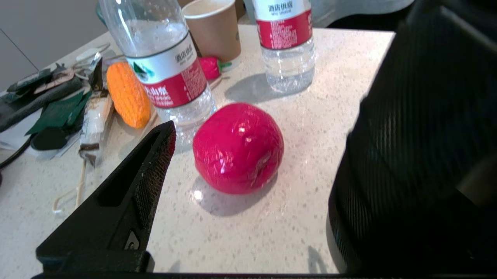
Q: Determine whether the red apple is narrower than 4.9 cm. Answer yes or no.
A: no
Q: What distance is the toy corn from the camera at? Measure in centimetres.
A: 33.4 cm
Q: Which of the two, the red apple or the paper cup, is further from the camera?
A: the paper cup
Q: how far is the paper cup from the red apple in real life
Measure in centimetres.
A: 22.4 cm
